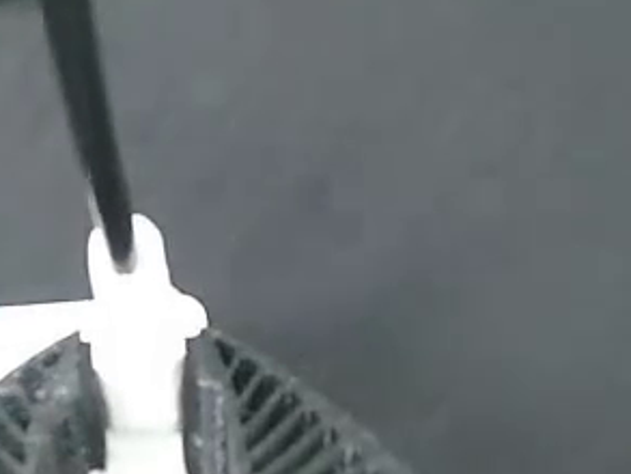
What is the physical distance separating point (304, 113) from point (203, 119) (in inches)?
0.83

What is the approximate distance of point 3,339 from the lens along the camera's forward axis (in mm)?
141

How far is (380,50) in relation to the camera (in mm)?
209

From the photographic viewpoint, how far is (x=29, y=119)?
191mm

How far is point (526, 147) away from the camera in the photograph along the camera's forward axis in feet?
0.691

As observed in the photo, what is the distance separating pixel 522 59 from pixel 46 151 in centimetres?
10.3

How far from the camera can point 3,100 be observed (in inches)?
7.50

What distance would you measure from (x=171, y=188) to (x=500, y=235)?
68mm

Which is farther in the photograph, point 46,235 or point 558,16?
point 558,16

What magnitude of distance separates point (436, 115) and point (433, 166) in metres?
0.011

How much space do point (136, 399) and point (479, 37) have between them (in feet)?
0.405

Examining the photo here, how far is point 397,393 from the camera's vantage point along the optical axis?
0.193 metres

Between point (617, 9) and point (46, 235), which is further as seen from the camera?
point (617, 9)

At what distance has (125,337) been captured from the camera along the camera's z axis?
0.124 m

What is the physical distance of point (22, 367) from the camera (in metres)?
0.117

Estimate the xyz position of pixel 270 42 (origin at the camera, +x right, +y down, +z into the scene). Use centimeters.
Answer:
(-0.9, -4.1, 20.5)

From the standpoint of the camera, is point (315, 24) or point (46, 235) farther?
point (315, 24)

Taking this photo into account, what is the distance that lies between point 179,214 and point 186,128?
0.018m

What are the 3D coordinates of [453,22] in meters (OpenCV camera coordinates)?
(0.029, -0.046, 0.214)

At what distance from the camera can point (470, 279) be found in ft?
0.660

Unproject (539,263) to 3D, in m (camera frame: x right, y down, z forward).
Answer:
(0.045, 0.005, 0.205)
